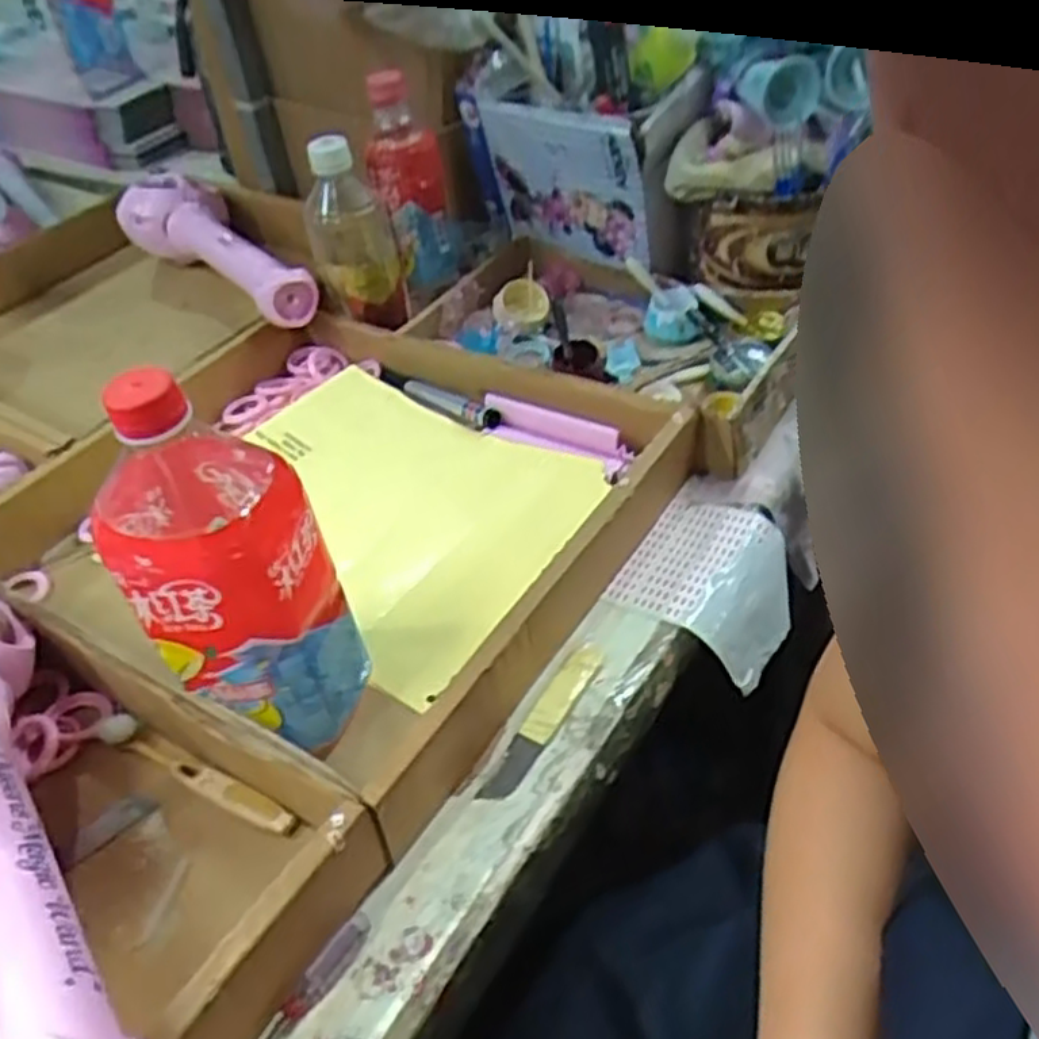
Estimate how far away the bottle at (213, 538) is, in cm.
45.9
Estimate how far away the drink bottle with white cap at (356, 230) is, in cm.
76.0
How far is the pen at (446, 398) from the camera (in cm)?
72.7
